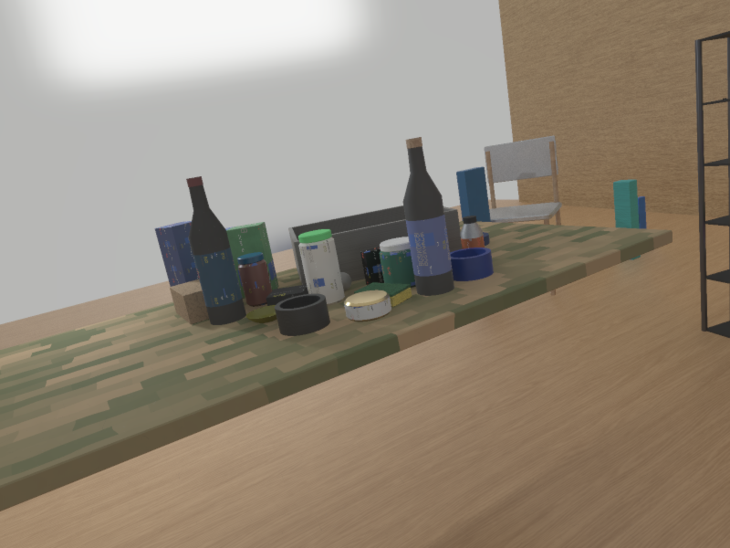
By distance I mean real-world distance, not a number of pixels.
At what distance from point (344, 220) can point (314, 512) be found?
0.833m

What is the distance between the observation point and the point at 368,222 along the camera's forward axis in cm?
150.9

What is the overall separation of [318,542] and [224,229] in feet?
2.809

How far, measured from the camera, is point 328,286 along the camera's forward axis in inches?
41.51

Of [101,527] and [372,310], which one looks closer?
[372,310]

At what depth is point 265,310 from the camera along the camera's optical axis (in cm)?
107.5

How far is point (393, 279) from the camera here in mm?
1087

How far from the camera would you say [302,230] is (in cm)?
147.8

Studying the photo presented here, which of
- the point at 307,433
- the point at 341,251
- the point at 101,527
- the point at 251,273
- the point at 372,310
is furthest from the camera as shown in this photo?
the point at 307,433

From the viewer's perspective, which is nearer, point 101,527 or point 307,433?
point 101,527

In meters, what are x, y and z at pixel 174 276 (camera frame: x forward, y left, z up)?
(1.271, 0.467, -0.006)

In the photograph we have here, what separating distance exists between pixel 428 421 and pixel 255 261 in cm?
99.6

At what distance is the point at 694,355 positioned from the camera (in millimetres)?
1955

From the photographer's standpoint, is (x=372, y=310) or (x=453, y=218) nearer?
(x=372, y=310)

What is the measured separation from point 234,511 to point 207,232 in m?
0.933

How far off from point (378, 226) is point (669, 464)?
102.9cm

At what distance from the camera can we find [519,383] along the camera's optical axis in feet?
6.508

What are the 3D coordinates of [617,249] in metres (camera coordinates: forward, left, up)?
(1.103, -0.538, 0.052)

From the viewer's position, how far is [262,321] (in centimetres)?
100.9

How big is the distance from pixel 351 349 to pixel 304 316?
0.139m

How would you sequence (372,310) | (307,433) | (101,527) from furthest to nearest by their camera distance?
1. (307,433)
2. (101,527)
3. (372,310)

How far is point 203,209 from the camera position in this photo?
1036 millimetres

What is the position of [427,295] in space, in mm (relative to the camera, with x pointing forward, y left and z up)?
(1017, -123, -42)
